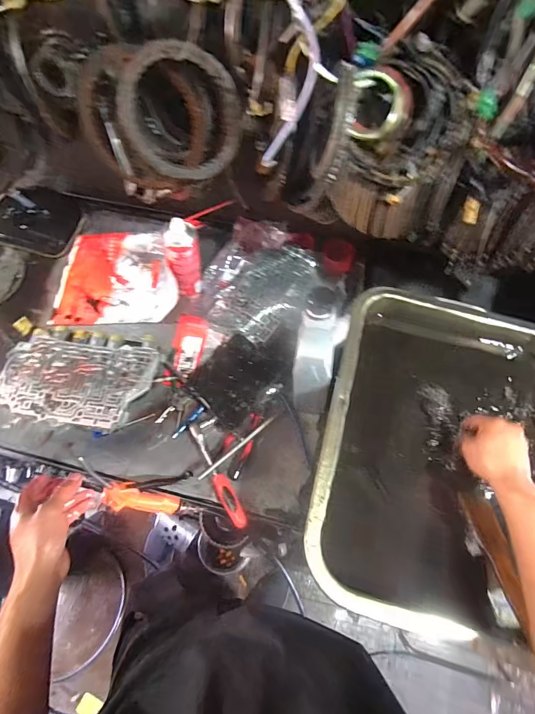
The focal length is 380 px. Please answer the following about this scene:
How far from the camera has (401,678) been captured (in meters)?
1.082

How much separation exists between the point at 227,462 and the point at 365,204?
0.452 m

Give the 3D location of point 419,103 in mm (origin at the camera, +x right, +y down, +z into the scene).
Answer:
(186, -311, 465)

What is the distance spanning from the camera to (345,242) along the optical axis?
812mm

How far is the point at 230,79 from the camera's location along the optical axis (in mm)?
519

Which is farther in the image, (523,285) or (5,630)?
(523,285)

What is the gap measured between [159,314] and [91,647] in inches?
46.54

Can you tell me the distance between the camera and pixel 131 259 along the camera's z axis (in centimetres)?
87.5

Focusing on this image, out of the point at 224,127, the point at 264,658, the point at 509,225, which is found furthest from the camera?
the point at 224,127

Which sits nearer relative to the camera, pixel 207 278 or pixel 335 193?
pixel 335 193

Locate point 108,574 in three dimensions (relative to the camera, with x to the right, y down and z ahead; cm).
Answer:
(-54.9, 74.6, 130.2)

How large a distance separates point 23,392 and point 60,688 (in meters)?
1.141

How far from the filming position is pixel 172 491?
60.9 centimetres

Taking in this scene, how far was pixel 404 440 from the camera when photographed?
592 mm

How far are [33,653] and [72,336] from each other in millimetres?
465

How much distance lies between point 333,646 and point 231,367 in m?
0.456

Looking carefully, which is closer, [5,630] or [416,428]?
[5,630]

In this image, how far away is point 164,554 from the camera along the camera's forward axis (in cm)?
125.0

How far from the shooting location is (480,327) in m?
0.647

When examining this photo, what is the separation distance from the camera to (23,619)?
1.289 feet

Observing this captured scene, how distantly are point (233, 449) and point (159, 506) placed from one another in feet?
0.516

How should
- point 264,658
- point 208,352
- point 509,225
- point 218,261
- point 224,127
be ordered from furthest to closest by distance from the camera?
point 218,261 > point 208,352 > point 224,127 > point 509,225 > point 264,658

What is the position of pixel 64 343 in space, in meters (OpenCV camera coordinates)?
(-0.359, -0.024, 0.668)
